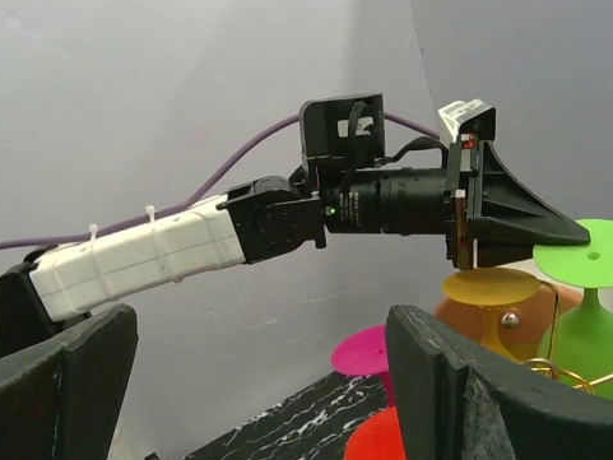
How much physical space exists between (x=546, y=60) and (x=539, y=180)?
195mm

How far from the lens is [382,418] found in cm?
28.7

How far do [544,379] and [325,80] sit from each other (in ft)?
2.812

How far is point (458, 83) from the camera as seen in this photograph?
93.5 cm

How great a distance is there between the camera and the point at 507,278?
1.360ft

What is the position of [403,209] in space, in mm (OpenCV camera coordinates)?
(79, -16, 413)

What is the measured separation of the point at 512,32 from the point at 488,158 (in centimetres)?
49.6

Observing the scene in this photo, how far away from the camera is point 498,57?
0.847 m

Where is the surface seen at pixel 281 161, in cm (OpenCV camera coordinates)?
(-4.5, -11.9, 87.9)

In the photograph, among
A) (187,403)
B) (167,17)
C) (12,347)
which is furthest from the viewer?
(187,403)

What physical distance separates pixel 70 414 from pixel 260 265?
792mm

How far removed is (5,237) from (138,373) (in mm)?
299

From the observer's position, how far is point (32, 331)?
1.340 feet

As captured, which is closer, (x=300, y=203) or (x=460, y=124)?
(x=300, y=203)

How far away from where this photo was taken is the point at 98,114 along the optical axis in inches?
29.12

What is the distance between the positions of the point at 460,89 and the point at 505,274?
0.603 metres

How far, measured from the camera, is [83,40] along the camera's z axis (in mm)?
717

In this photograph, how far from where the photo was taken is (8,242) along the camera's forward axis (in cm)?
70.4

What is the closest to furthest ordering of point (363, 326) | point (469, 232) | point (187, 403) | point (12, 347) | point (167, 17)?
point (469, 232) < point (12, 347) < point (167, 17) < point (187, 403) < point (363, 326)

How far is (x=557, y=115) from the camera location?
2.624 feet

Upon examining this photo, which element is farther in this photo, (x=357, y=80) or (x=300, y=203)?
(x=357, y=80)

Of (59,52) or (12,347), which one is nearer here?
(12,347)

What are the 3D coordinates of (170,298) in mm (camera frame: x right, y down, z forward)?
(-228, 115, 825)
